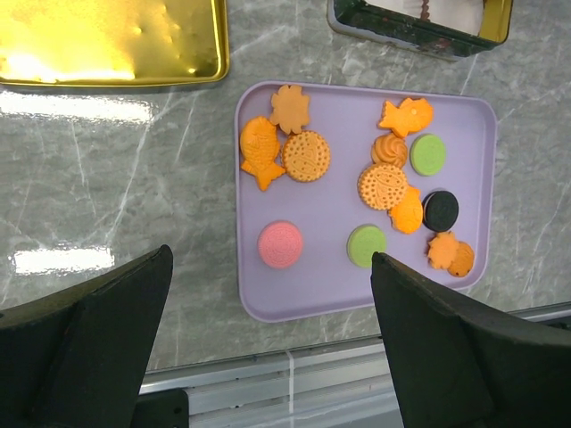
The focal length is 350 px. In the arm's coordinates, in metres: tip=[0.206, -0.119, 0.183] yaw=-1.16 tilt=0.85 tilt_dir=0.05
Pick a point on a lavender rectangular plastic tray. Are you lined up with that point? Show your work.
Lavender rectangular plastic tray: pixel (324, 283)
Where the gripper would land if lowered vertically: (204, 217)
Gap right in the picture ≈ 0.120 m
Gap up in the picture ≈ -0.071 m
Picture right, in the arm's axes = (cos(yaw), sin(yaw)) = (cos(-1.16), sin(-1.16)) = (0.399, -0.917)
Picture up, in the arm's axes = (-sin(yaw), cos(yaw)) = (0.917, 0.399)
Move = gap right × picture right + gap up × picture up = 0.120 × (0.399, -0.917) + (-0.071) × (0.917, 0.399) = (-0.017, -0.138) m
New position = tip + move = (0.206, -0.119) + (-0.017, -0.138) = (0.189, -0.257) m
Length of the move = √((-0.017)² + (-0.138)²) = 0.139 m
Lined up (within 0.02 m)? 0.139 ≥ 0.02, so no
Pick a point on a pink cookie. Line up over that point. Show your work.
Pink cookie: pixel (280, 241)
Where the gripper would land if lowered vertically: (204, 217)
Gap right in the picture ≈ 0.068 m
Gap up in the picture ≈ -0.023 m
Picture right, in the arm's axes = (cos(yaw), sin(yaw)) = (cos(-1.16), sin(-1.16)) = (0.399, -0.917)
Picture up, in the arm's axes = (-sin(yaw), cos(yaw)) = (0.917, 0.399)
Move = gap right × picture right + gap up × picture up = 0.068 × (0.399, -0.917) + (-0.023) × (0.917, 0.399) = (0.006, -0.072) m
New position = tip + move = (0.206, -0.119) + (0.006, -0.072) = (0.212, -0.191) m
Length of the move = √(0.006² + (-0.072)²) = 0.072 m
Lined up before the move (within 0.02 m)? 0.072 ≥ 0.02, so no
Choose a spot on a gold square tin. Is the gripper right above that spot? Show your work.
Gold square tin: pixel (56, 42)
Where the gripper would land if lowered vertically: (204, 217)
Gap right in the picture ≈ -0.107 m
Gap up in the picture ≈ 0.132 m
Picture right, in the arm's axes = (cos(yaw), sin(yaw)) = (cos(-1.16), sin(-1.16)) = (0.399, -0.917)
Picture up, in the arm's axes = (-sin(yaw), cos(yaw)) = (0.917, 0.399)
Move = gap right × picture right + gap up × picture up = -0.107 × (0.399, -0.917) + 0.132 × (0.917, 0.399) = (0.078, 0.151) m
New position = tip + move = (0.206, -0.119) + (0.078, 0.151) = (0.284, 0.032) m
Length of the move = √(0.078² + 0.151²) = 0.170 m
Lined up (within 0.02 m)? 0.170 ≥ 0.02, so no
